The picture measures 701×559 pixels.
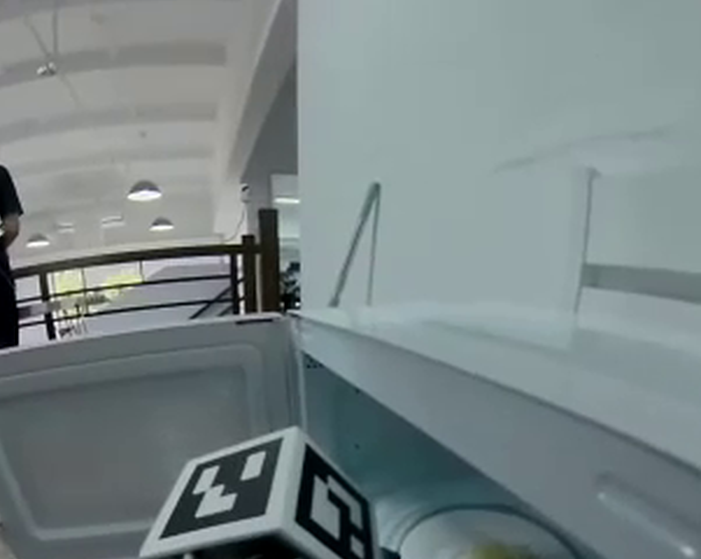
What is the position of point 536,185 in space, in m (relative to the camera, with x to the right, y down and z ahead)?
(0.255, -0.143, 0.488)

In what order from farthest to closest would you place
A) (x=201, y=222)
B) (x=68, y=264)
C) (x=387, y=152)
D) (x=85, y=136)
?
(x=201, y=222) > (x=85, y=136) > (x=68, y=264) > (x=387, y=152)

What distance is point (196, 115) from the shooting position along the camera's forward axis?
5.12 meters

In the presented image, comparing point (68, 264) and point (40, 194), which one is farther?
point (40, 194)

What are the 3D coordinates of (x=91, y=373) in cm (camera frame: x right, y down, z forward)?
(-22.6, 6.7, 25.7)

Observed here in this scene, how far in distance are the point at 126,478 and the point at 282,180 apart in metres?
5.08

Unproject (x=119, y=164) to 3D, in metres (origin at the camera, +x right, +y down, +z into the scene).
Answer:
(-3.869, -2.240, 5.694)

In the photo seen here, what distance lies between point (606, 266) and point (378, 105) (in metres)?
0.73

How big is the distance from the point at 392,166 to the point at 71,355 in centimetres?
76.5

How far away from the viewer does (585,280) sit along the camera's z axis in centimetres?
38.2

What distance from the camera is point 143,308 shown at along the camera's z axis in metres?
2.39

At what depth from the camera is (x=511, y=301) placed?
0.52 meters

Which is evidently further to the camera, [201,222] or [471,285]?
[201,222]

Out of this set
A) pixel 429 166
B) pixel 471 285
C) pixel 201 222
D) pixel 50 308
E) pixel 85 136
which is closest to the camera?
pixel 471 285

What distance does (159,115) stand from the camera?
4877mm

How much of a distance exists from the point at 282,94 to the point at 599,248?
110.20 inches

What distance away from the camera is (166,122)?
5.07m

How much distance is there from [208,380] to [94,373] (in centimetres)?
10.4

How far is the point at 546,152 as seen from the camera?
47.5cm

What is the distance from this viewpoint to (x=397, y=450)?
34.1 centimetres

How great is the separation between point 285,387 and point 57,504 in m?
0.27

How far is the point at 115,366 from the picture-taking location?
0.26 m

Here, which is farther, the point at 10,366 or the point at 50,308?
the point at 50,308
